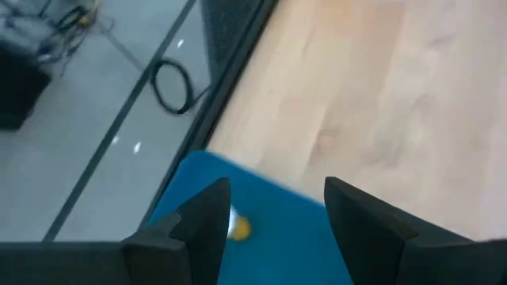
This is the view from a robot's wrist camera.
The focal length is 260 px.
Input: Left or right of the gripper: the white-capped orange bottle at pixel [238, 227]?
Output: Left.
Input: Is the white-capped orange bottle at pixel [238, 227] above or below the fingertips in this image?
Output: Below.
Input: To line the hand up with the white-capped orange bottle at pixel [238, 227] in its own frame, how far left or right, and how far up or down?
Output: Left by 2.4 centimeters; down by 7.5 centimeters.
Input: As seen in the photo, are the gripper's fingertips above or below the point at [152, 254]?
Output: Above.
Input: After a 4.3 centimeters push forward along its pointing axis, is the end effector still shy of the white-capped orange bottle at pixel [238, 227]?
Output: Yes
